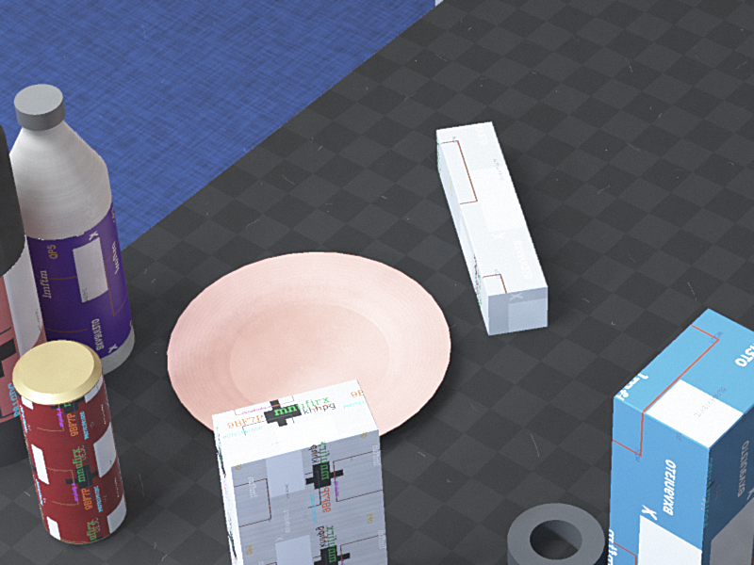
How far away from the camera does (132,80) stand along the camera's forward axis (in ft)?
9.280

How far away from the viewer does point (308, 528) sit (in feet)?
4.439

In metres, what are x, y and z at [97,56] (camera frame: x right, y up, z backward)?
(-0.338, 0.274, -2.867)

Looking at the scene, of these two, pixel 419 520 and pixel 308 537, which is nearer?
pixel 308 537

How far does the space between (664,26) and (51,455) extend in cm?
66.4

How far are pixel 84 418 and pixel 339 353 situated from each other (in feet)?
0.779

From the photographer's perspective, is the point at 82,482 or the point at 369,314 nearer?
the point at 82,482

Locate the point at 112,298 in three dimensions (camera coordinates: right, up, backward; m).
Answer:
(-0.173, -0.011, -1.556)

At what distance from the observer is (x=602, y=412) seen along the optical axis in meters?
1.542

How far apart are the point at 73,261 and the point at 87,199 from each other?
0.154ft

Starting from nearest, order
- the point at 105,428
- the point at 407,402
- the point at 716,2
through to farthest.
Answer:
the point at 105,428 → the point at 407,402 → the point at 716,2

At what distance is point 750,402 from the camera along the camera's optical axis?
130.7cm

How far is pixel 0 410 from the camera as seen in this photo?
4.914ft

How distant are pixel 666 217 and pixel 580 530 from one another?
316 mm

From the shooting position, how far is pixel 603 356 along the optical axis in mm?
1580

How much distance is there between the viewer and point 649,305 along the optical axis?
1613mm

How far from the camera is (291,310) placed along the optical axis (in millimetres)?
1620
